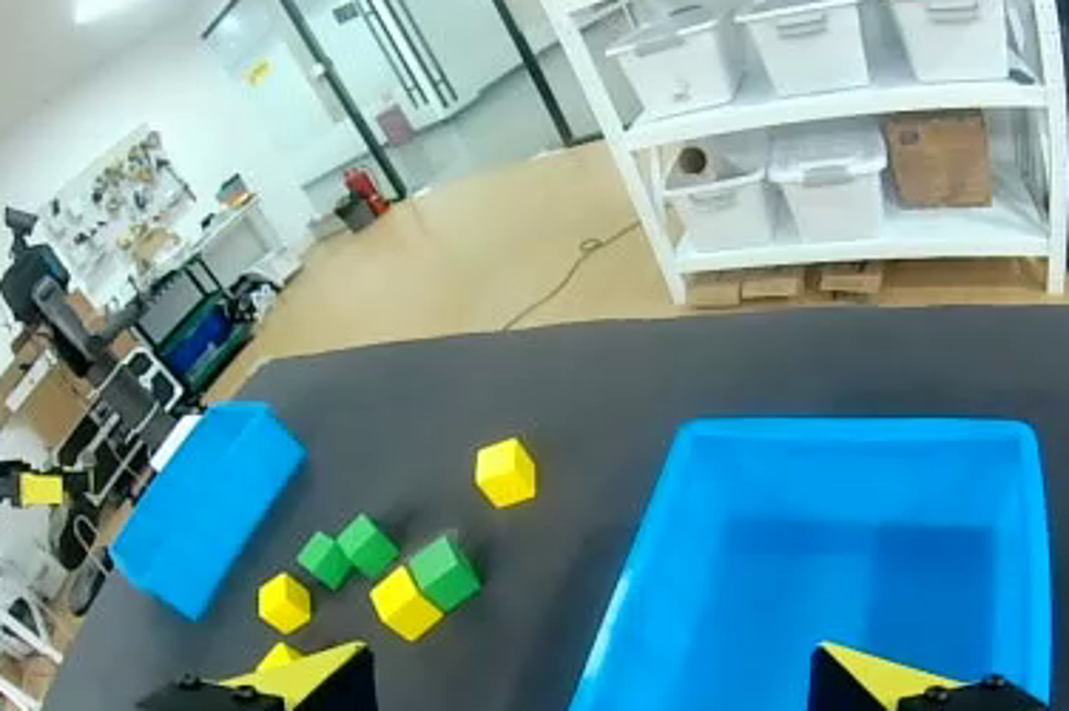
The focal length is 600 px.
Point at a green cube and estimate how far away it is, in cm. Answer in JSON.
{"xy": [444, 575], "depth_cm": 35.3}
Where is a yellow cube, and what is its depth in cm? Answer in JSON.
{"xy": [501, 464], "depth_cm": 39.7}
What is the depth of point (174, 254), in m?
3.347
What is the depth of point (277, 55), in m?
3.182
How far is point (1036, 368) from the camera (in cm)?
30.7
